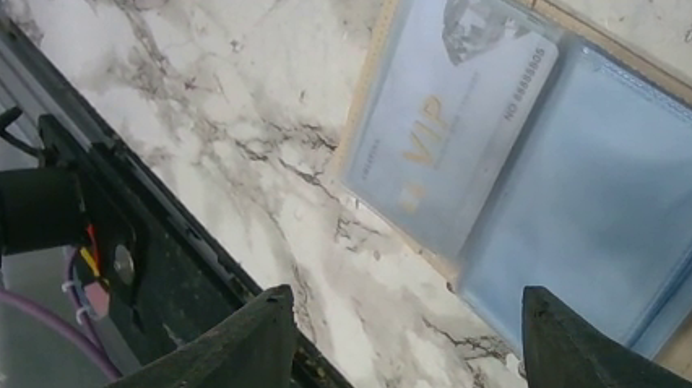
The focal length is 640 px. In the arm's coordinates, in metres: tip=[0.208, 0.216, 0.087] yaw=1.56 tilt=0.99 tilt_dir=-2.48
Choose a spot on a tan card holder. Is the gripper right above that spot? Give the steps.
Tan card holder: at (588, 179)
Spot straight below the gripper: (558, 253)
Gap right in the picture ≈ 0.011 m
Gap up in the picture ≈ 0.024 m
Picture right, in the arm's axes = (cos(yaw), sin(yaw)) = (cos(1.56), sin(1.56)) = (0.011, 1.000)
Picture up, in the arm's axes = (-sin(yaw), cos(yaw)) = (-1.000, 0.011)
Move = gap right * picture right + gap up * picture up = 0.011 * (0.011, 1.000) + 0.024 * (-1.000, 0.011) = (-0.024, 0.011) m
New position = tip + move = (0.208, 0.216) + (-0.024, 0.011) = (0.184, 0.227) m
Distance to move = sqrt((-0.024)^2 + 0.011^2) = 0.026 m
Lined up (within 0.02 m)? 0.026 >= 0.02, so no
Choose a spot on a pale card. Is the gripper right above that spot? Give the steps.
Pale card: at (449, 124)
Spot straight below the gripper: (558, 253)
Gap right in the picture ≈ -0.041 m
Gap up in the picture ≈ 0.040 m
Picture right, in the arm's axes = (cos(yaw), sin(yaw)) = (cos(1.56), sin(1.56)) = (0.011, 1.000)
Picture up, in the arm's axes = (-sin(yaw), cos(yaw)) = (-1.000, 0.011)
Move = gap right * picture right + gap up * picture up = -0.041 * (0.011, 1.000) + 0.040 * (-1.000, 0.011) = (-0.040, -0.041) m
New position = tip + move = (0.208, 0.216) + (-0.040, -0.041) = (0.168, 0.175) m
Distance to move = sqrt((-0.040)^2 + (-0.041)^2) = 0.057 m
Lined up (within 0.02 m)? 0.057 >= 0.02, so no
